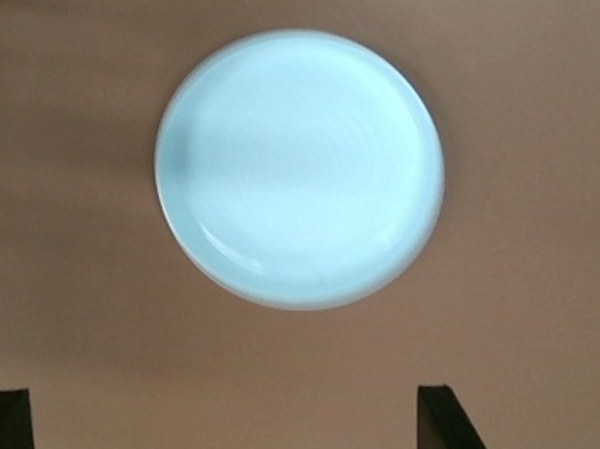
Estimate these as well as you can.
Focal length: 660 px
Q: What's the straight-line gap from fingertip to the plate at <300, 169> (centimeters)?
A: 28.0 centimeters.
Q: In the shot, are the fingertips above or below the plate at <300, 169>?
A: Below.
